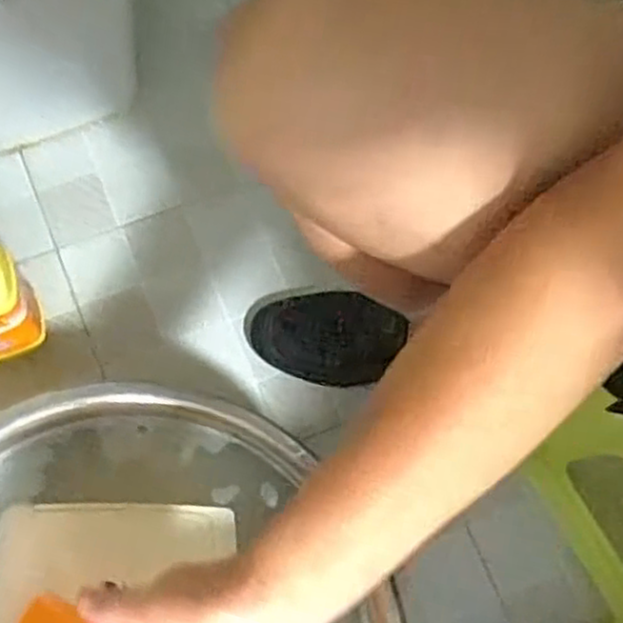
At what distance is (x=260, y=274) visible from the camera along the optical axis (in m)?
0.80

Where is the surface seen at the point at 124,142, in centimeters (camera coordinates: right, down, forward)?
(-21.6, -19.3, 82.9)

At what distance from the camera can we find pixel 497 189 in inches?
14.79

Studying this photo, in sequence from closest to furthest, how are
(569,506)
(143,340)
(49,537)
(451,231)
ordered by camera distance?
(451,231) → (49,537) → (569,506) → (143,340)

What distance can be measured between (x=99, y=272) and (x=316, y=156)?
1.530 feet

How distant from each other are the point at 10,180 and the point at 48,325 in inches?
6.91

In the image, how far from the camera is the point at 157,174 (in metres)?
0.83

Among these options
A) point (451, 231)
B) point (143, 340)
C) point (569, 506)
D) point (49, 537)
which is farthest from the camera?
point (143, 340)

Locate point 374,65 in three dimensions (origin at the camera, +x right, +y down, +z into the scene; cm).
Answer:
(2.9, -11.8, 36.8)

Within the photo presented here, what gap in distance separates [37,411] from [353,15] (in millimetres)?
411

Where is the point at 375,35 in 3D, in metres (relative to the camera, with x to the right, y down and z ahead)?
(0.029, -0.131, 0.368)

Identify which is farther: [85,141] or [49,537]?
[85,141]

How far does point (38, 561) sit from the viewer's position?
0.58 meters

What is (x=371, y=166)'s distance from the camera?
0.38 metres

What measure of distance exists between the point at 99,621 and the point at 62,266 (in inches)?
18.70

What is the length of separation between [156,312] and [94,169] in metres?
0.18

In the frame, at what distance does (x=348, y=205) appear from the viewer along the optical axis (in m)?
0.39

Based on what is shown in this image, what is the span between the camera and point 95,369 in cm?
76.5

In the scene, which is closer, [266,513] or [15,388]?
[266,513]

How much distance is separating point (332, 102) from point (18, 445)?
0.41 meters

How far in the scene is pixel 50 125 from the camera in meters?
0.80

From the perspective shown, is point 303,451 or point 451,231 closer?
point 451,231

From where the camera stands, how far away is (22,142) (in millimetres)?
798
